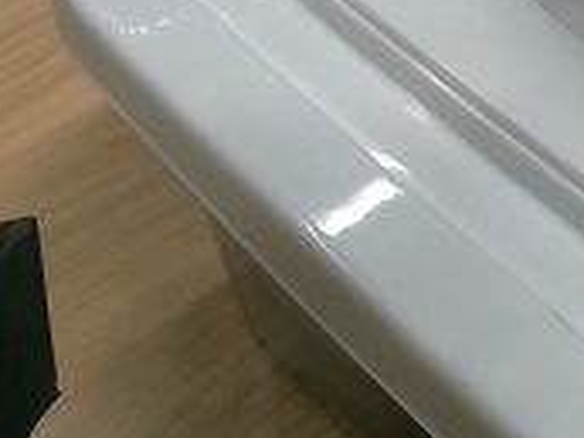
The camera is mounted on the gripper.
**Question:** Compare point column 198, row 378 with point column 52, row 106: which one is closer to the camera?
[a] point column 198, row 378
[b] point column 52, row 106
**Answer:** a

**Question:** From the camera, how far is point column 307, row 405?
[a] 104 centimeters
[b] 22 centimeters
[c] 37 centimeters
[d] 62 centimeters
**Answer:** b

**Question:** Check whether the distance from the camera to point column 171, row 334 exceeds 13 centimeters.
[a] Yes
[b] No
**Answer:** a

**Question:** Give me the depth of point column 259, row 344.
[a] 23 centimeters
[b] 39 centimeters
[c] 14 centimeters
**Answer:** a

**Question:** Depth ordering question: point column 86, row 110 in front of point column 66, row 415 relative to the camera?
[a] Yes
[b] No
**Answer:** b

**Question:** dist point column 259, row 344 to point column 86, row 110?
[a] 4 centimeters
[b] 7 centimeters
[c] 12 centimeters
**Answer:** c

